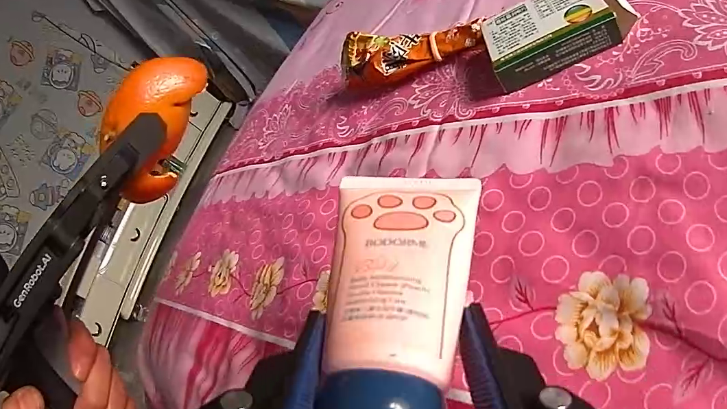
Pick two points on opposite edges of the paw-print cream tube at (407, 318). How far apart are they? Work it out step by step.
Actual size: about 3.6 cm
Opposite edges: (327, 309), (460, 325)
Apparent size = sqrt((460 - 327)^2 + (325 - 309)^2) = 134 px
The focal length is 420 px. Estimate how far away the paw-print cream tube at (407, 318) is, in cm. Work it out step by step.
Depth = focal length * actual size / apparent size = 420 * 3.6 / 134 = 11.3 cm
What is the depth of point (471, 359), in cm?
10.1
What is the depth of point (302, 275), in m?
0.31
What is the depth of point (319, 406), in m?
0.10
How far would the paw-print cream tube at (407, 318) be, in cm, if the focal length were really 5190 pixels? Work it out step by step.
Depth = focal length * actual size / apparent size = 5190 * 3.6 / 134 = 139.4 cm
